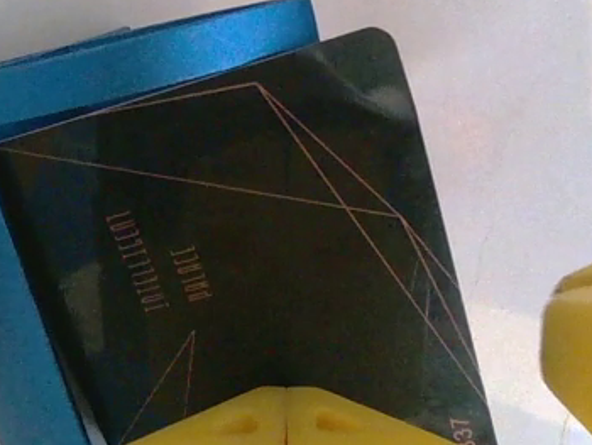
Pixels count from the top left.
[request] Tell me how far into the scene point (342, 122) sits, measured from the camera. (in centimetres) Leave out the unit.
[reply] 7.9
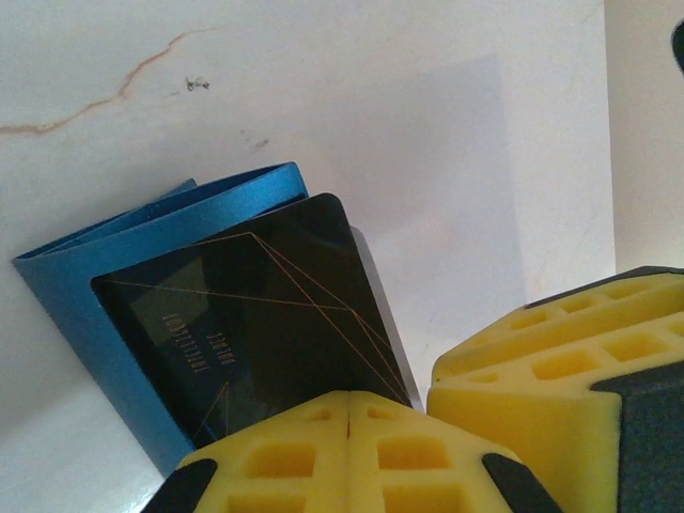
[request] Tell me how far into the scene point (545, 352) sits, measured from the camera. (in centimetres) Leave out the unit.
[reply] 8.5
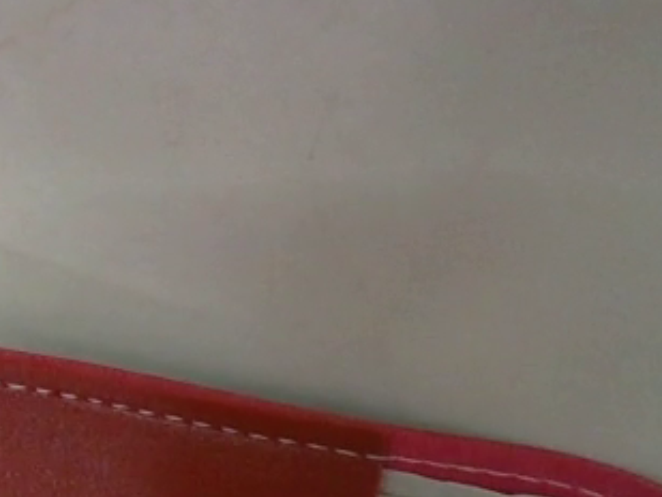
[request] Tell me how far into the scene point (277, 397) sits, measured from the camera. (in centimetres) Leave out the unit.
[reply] 9.2
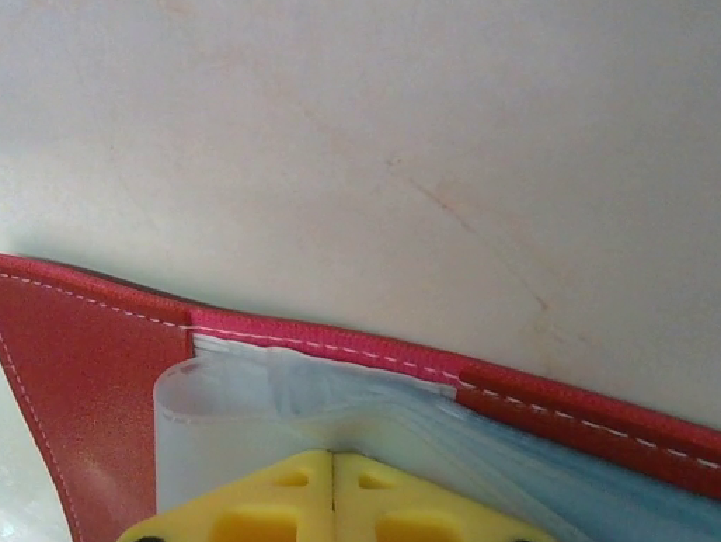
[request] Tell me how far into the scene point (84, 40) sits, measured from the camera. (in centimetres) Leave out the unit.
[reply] 8.2
